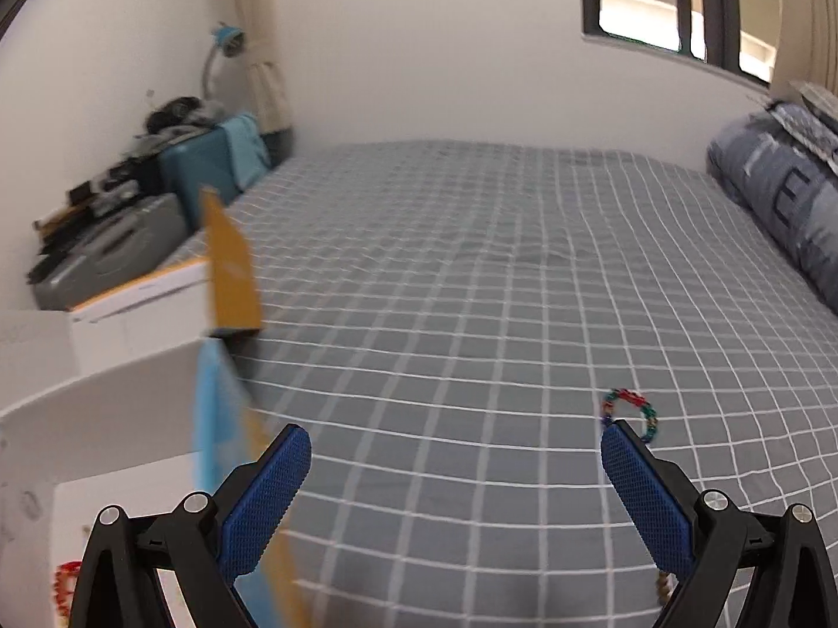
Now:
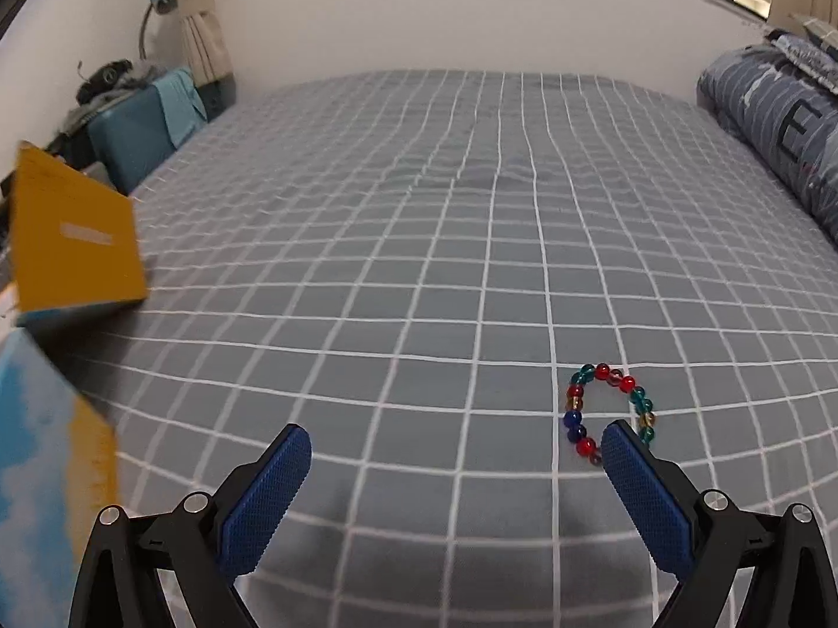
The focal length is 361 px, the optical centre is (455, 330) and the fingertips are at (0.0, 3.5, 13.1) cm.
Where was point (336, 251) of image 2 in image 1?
[435, 308]
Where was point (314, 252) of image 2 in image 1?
[416, 308]
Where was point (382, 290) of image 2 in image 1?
[477, 339]
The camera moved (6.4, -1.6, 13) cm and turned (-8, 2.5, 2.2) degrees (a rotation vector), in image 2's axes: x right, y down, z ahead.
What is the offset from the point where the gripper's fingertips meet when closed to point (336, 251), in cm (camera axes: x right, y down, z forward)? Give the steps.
Same point in image 1: (435, 308)
Lens distortion: too large to triangulate
Depth ≈ 32.4 cm
Right of the camera ≈ -11.3 cm
Down from the camera ≈ -7.5 cm
Offset = (right, down, depth) − fingertips = (-11.3, -7.5, 32.4) − (0.0, 3.5, 13.1) = (-11.3, -11.0, 19.3) cm
Between the fingers? no
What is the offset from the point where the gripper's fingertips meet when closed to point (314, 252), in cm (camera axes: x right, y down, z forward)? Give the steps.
Same point in image 1: (416, 308)
Lens distortion: too large to triangulate
Depth ≈ 32.4 cm
Right of the camera ≈ -13.6 cm
Down from the camera ≈ -7.5 cm
Offset = (right, down, depth) − fingertips = (-13.6, -7.5, 32.4) − (0.0, 3.5, 13.1) = (-13.6, -11.0, 19.3) cm
Between the fingers? no
